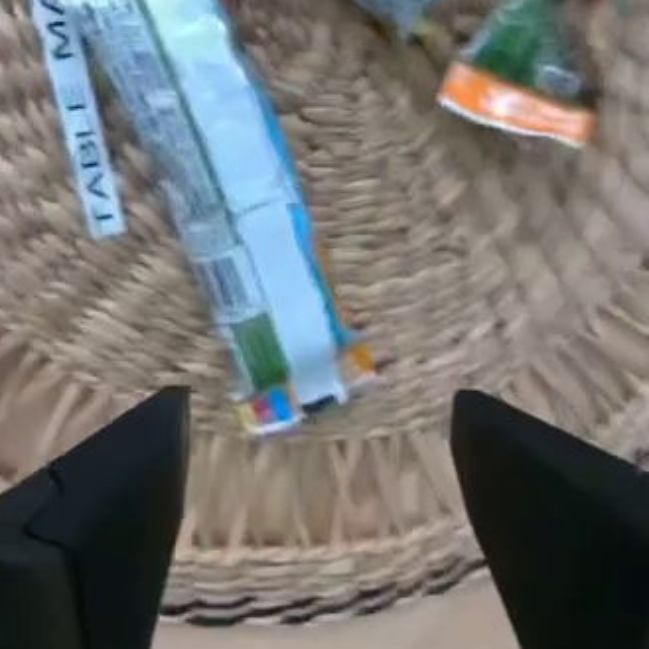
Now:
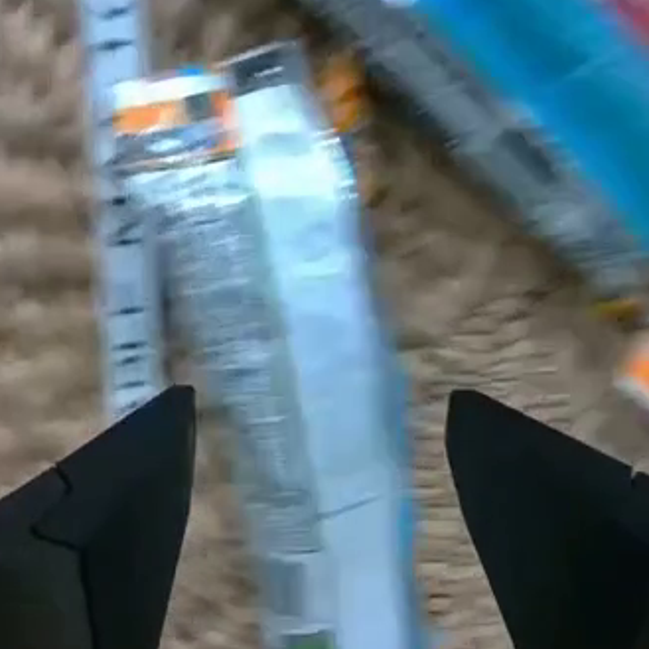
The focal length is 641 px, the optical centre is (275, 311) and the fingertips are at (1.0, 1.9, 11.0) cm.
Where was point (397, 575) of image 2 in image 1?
[308, 262]
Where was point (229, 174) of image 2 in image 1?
out of view
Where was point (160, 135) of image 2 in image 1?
out of view
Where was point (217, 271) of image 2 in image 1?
[126, 46]
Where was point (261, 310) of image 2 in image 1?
[163, 68]
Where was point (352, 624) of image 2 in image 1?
[278, 301]
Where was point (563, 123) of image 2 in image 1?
out of view
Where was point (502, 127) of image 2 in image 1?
out of view
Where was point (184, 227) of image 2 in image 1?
[98, 17]
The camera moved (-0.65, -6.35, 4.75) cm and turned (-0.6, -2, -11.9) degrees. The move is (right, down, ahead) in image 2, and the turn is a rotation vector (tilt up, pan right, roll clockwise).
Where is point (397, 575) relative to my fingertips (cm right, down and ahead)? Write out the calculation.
Match in image 1: (308, 262)
Lens distortion: small
Corrected for the turn = (308, 262) rotated by (0.6, 2, 11.9) degrees = (340, 265)
Shift in y = 265 − 575 = -310 px
Pixels from centre = 265 − 311 = -46 px
Depth = (focal length × move down − pixels from centre × move ahead) / shift = (641 × (-6.35) − (-46) × 4.75) / (-310) = (-4070.35 − (-218.5)) / (-310) = -3851.85 / (-310) = 12.4 cm
Right of the camera = (x − centre x) × depth / focal length = (397 − 275) × 12.4 / 641 = 2.4 cm
Down from the camera = (y − centre y) × depth / focal length = (575 − 311) × 12.4 / 641 = 5.1 cm
Offset = (right, down, depth) − fingertips = (2.4, 5.1, 12.4) − (1.0, 1.9, 11.0) = (1.4, 3.2, 1.4) cm
Between the fingers? no
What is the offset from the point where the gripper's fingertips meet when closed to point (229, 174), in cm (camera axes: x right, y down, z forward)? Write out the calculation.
Match in image 1: out of view, so can't triangulate
Depth by eye ≈ 10.3 cm
Right of the camera = (x − centre x) × depth / focal length = (229 − 275) × 10.3 / 641 = -0.7 cm
Down from the camera = (y − centre y) × depth / focal length = (174 − 311) × 10.3 / 641 = -2.2 cm
Offset = (right, down, depth) − fingertips = (-0.7, -2.2, 10.3) − (1.0, 1.9, 11.0) = (-1.7, -4.1, -0.7) cm
Between the fingers? no
